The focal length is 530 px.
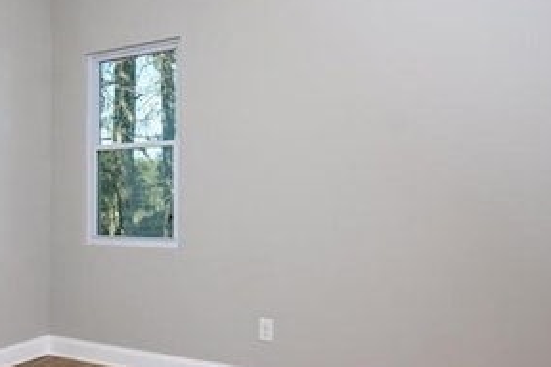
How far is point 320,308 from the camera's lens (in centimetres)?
296

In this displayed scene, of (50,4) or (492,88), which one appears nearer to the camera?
(492,88)

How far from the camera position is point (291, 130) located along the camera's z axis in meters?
3.07

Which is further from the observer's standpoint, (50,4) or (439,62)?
(50,4)

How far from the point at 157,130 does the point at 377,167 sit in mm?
1516

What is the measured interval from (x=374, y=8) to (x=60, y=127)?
2.35 meters

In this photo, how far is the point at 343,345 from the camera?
114 inches

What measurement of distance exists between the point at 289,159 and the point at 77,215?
1700 millimetres

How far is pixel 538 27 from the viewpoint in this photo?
263 centimetres

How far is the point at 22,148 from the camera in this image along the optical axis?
3592 mm

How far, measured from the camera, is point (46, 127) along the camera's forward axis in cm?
380

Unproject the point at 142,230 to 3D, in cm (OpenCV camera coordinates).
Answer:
(-94, 33, 355)

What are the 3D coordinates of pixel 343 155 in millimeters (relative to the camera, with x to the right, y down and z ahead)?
(346, -142, 2945)

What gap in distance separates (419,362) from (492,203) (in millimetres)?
866

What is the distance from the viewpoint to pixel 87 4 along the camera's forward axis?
12.2 feet

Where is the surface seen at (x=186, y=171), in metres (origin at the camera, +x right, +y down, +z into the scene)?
(-0.59, -0.07, 3.34)

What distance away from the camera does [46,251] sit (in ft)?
12.3

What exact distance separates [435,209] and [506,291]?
0.49 m

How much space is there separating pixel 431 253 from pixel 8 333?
2.79 metres

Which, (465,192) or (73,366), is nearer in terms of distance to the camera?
(465,192)

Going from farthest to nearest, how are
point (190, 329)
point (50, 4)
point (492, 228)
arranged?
1. point (50, 4)
2. point (190, 329)
3. point (492, 228)

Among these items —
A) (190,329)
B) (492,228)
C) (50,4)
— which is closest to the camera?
(492,228)

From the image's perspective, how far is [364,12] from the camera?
2.95 meters
